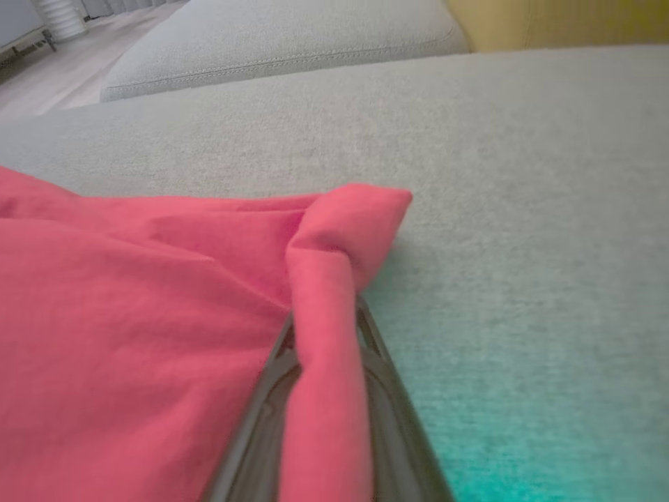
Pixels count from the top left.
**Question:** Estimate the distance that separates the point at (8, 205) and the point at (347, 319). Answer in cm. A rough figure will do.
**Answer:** 13 cm

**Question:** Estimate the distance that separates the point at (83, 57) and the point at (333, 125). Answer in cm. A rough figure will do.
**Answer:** 278 cm

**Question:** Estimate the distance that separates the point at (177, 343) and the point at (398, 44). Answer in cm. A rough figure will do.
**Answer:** 49 cm

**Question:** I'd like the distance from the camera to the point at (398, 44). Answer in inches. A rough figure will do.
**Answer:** 18 in

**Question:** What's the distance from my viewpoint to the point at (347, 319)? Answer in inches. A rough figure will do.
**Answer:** 3 in

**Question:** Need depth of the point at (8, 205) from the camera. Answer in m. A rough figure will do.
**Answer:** 0.12 m

